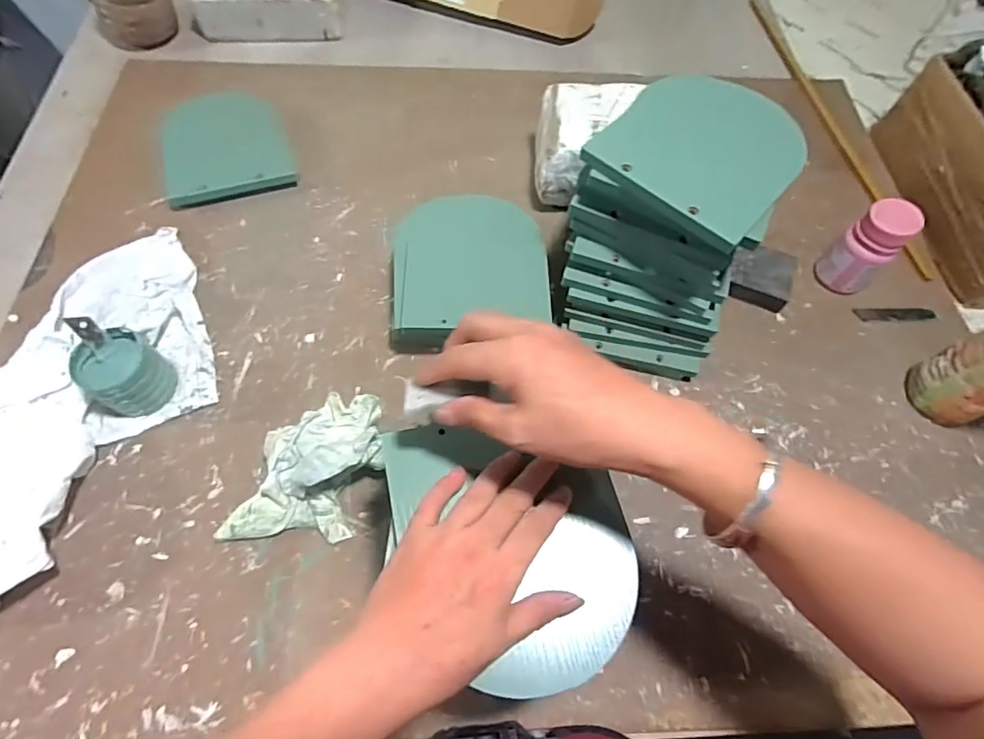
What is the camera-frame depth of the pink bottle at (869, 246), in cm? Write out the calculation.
Edges: (911, 202), (825, 288)
True size across the line of sight ~ 13.6 cm
Apparent size = sqrt((911 - 825)**2 + (288 - 202)**2) = 122 px
Focal length ~ 510 px
Distance from the camera = focal length * true size / apparent size = 510 * 13.6 / 122 = 56.9 cm
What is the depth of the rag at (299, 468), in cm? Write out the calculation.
Edges: (215, 538), (377, 397)
True size across the line of sight ~ 19.0 cm
Apparent size = sqrt((377 - 215)**2 + (538 - 397)**2) = 215 px
Distance from the camera = focal length * true size / apparent size = 510 * 19.0 / 215 = 45.1 cm
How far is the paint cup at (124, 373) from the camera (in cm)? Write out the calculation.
Edges: (69, 372), (177, 373)
True size across the line of sight ~ 10.2 cm
Apparent size = sqrt((177 - 69)**2 + (373 - 372)**2) = 108 px
Distance from the camera = focal length * true size / apparent size = 510 * 10.2 / 108 = 48.2 cm
